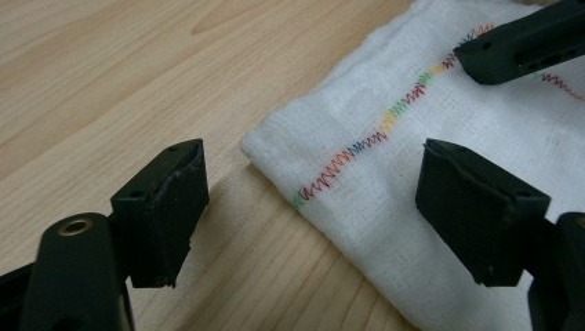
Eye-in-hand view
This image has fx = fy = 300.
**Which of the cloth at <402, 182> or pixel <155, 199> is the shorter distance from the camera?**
pixel <155, 199>

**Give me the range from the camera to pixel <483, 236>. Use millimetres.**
approx. 70 mm

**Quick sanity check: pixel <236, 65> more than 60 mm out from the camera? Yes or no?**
yes

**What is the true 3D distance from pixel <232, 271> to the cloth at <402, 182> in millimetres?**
approx. 62 mm

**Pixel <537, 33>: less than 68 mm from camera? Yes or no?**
no

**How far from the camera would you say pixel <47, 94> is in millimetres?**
approx. 117 mm

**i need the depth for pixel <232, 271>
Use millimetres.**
approx. 96 mm

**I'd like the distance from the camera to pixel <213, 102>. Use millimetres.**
approx. 121 mm

